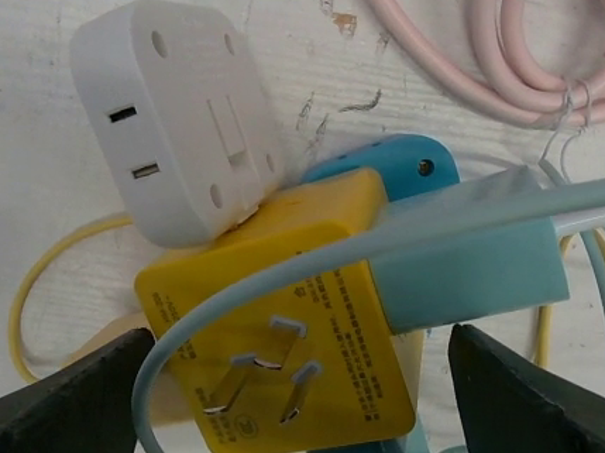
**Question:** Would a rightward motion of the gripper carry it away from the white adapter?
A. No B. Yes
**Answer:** B

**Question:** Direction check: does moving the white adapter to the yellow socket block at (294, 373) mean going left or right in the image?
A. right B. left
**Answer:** A

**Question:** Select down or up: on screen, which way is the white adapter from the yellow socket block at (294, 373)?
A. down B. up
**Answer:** B

